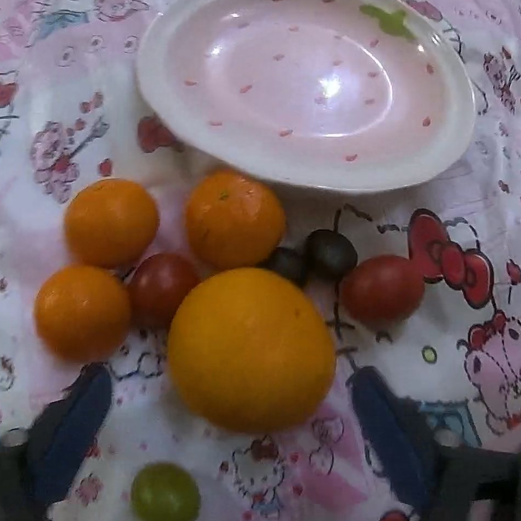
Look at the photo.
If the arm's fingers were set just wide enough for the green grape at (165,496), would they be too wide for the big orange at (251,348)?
No
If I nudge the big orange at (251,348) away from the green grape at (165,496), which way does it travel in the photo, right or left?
Right
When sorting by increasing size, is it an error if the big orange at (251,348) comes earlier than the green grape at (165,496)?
Yes
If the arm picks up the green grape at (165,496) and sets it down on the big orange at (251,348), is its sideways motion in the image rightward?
Yes
